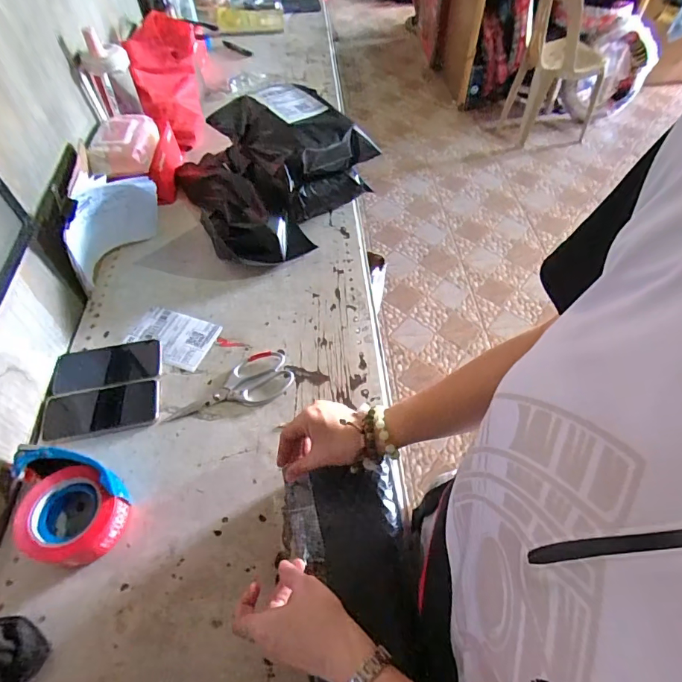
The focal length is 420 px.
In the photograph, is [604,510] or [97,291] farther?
[97,291]

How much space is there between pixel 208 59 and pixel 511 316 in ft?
4.836

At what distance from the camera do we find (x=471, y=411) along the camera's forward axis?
426mm

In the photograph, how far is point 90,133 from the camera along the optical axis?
2.936 feet

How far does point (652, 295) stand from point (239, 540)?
1.749ft

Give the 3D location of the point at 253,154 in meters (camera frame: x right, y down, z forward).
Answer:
(-0.180, -0.381, 0.873)

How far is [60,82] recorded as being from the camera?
0.799 m

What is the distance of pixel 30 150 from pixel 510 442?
0.827 meters

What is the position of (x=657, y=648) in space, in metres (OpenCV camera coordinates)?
(0.105, 0.102, 0.135)

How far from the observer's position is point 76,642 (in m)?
0.485

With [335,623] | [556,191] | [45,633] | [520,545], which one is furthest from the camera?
[556,191]

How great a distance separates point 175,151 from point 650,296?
110.4cm

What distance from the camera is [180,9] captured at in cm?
148.7

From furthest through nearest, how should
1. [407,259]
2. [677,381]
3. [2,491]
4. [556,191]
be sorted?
[556,191] > [407,259] > [2,491] > [677,381]

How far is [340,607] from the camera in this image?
364 millimetres

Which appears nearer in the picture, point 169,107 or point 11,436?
point 11,436

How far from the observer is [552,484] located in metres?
0.192

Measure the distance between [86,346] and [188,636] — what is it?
493mm

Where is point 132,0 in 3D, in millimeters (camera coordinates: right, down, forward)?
(-538, -878, 1116)

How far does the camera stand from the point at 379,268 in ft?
3.342

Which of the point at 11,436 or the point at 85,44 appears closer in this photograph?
the point at 11,436

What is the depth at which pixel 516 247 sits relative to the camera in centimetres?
206.6

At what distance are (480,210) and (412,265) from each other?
1.990 ft
